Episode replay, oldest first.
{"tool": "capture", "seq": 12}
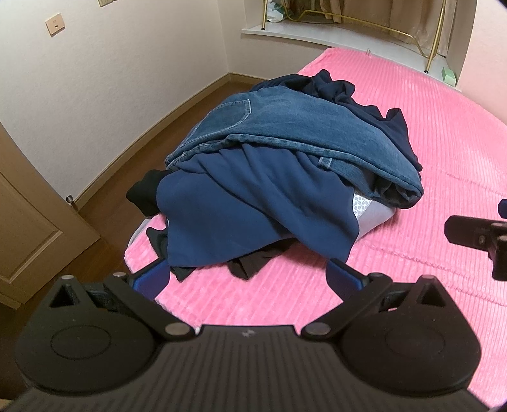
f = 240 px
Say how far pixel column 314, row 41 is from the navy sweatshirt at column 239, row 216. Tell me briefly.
Roughly 135.0cm in a straight line.
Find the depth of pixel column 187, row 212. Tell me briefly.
About 45.2cm.
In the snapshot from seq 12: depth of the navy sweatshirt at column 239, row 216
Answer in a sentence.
The camera is 42.0cm from the navy sweatshirt at column 239, row 216.
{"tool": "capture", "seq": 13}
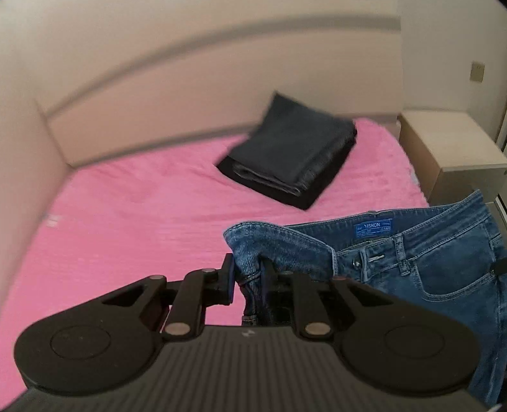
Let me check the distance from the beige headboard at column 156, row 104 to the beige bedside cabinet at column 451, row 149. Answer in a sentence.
It comes to 103.1cm.
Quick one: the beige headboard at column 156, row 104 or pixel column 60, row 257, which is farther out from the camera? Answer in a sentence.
I think the beige headboard at column 156, row 104.
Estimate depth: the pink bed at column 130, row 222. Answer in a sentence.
That's 59.2cm.
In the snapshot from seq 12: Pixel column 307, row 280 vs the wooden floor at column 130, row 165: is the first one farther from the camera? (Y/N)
N
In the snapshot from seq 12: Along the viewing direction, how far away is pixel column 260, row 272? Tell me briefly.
Somewhere near 44.9cm.
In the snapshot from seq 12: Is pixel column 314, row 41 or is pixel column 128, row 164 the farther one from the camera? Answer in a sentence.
I'd go with pixel column 128, row 164.
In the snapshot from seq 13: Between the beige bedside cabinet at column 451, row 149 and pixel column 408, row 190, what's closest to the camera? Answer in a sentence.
It's pixel column 408, row 190.
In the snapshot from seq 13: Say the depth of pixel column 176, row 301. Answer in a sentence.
Its depth is about 7.8cm.
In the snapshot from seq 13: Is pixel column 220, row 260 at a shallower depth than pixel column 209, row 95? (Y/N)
Y
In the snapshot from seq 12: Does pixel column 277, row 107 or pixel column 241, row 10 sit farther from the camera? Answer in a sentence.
I'd go with pixel column 241, row 10.
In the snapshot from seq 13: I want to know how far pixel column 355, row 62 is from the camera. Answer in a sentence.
It's 60.6cm away.
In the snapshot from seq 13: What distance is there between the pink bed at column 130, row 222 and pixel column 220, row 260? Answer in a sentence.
It comes to 30.8cm.
